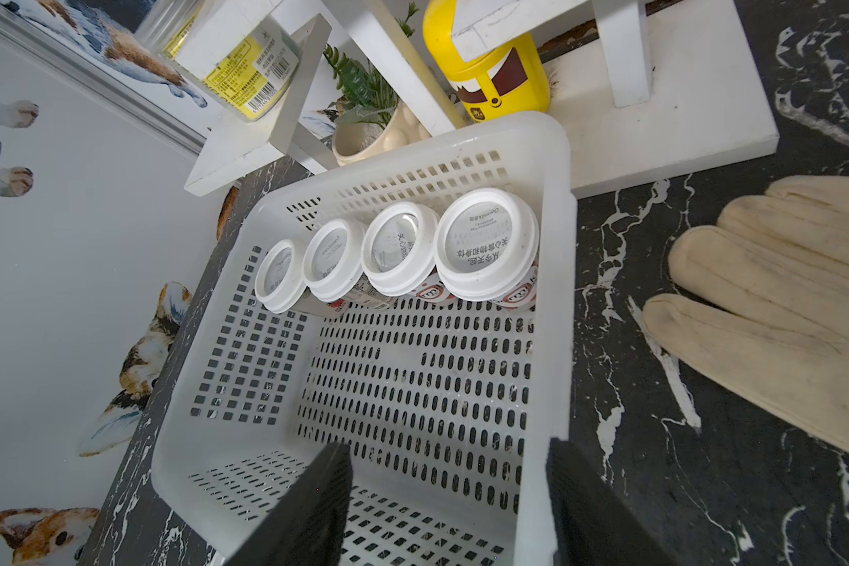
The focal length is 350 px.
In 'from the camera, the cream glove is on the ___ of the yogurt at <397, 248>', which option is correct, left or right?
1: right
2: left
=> 1
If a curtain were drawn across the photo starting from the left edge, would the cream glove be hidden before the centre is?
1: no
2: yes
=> 1
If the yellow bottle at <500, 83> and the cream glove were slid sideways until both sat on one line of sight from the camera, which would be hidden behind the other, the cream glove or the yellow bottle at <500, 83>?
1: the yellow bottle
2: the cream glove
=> 1
